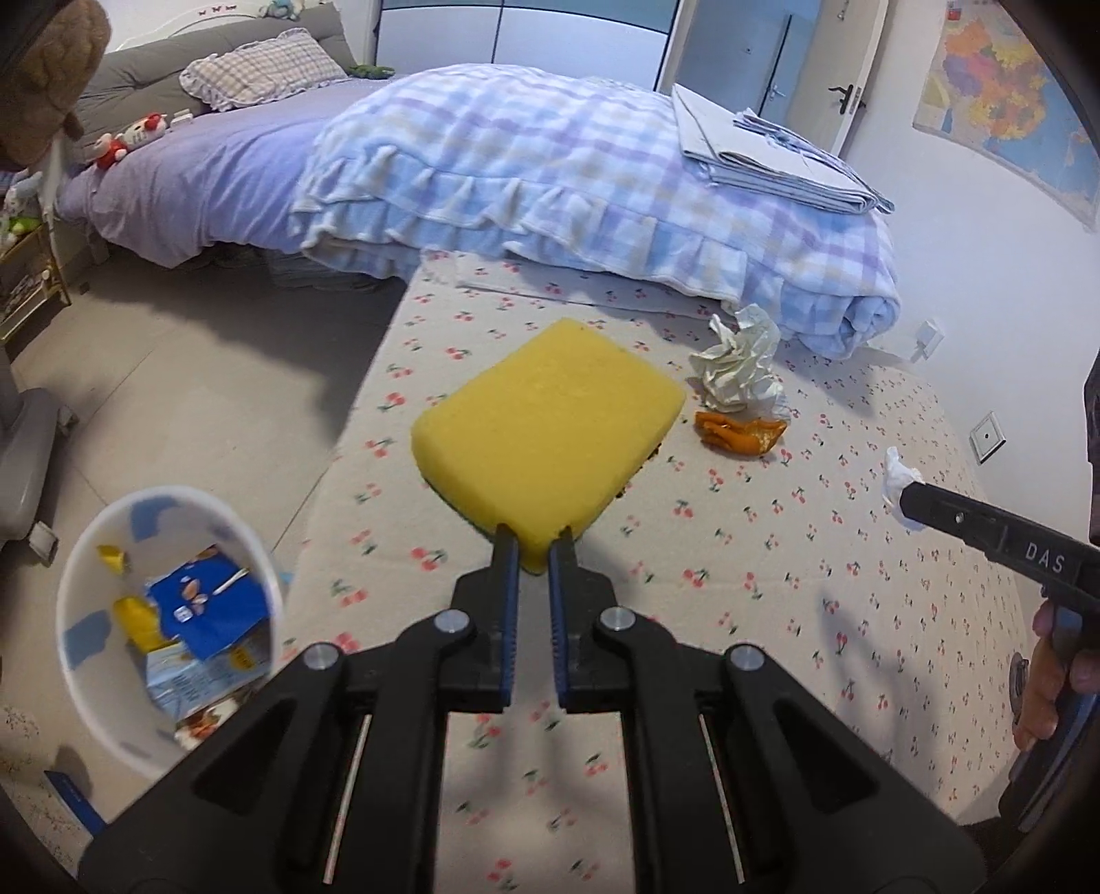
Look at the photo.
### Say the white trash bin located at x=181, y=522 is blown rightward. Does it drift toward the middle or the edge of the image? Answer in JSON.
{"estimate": "the middle"}

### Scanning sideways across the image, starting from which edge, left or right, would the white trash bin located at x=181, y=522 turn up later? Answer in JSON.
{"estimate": "right"}

